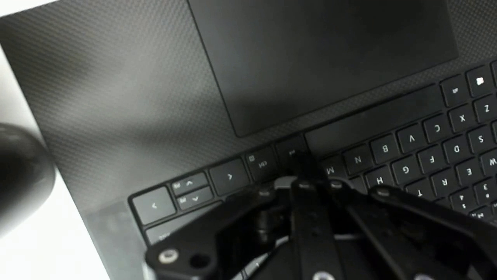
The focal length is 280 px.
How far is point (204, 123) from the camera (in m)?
0.161
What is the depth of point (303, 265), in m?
0.073
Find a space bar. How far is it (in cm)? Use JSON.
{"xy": [373, 121], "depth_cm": 17.6}
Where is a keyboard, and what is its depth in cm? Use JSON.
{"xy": [413, 144], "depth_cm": 18.1}
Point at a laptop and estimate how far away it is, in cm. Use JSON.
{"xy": [181, 90], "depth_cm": 15.7}
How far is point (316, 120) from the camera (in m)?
0.171
